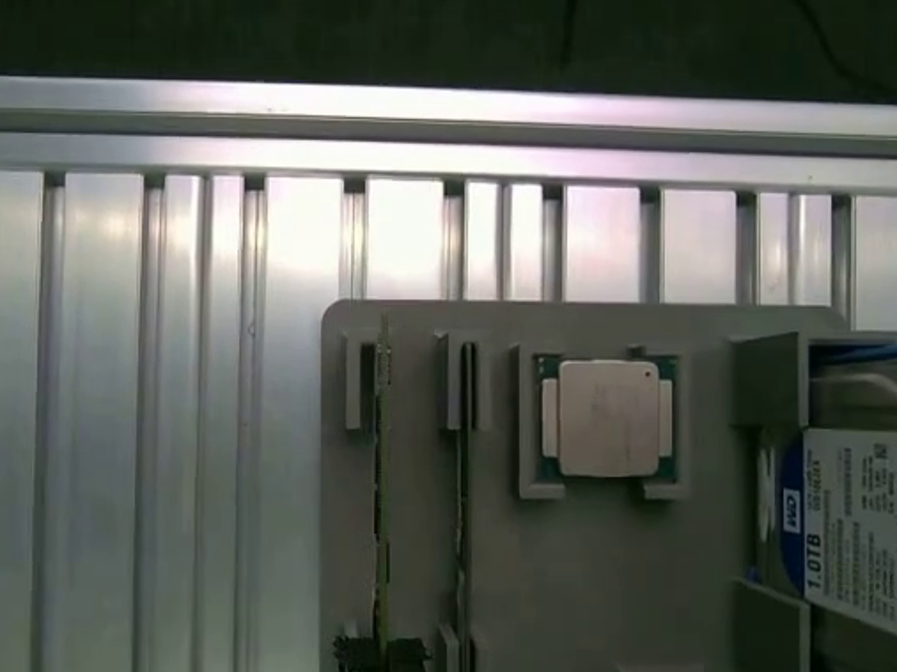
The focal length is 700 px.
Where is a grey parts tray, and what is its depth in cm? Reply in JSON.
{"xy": [600, 577], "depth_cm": 26.9}
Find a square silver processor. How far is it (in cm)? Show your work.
Position in the image: (607, 435)
Edge pixels: (607, 360), (607, 477)
Size in pixels = 477 - 360 = 117 px
Real size ≈ 4.3 cm
Depth = focal length · real size / size in pixels = 700 · 4.3 / 117 = 25.7 cm
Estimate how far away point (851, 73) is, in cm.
117.8
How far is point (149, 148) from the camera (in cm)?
27.6
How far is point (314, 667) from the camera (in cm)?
27.0
